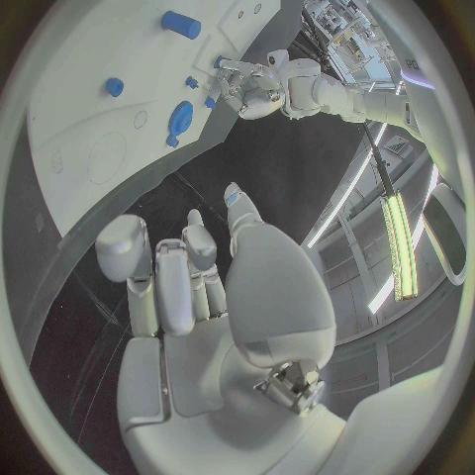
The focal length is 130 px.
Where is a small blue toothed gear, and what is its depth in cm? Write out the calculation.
Location: (180, 121)
Endpoints: (168, 145), (189, 102)
Size in the image = √((189 − 168)² + (145 − 102)²) = 48 px
Actual size ≈ 7.9 cm
Depth = focal length × actual size ÷ size in the image = 130 × 7.9 ÷ 48 = 21.4 cm
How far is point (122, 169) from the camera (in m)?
0.16
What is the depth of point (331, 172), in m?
1.03
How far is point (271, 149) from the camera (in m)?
0.96
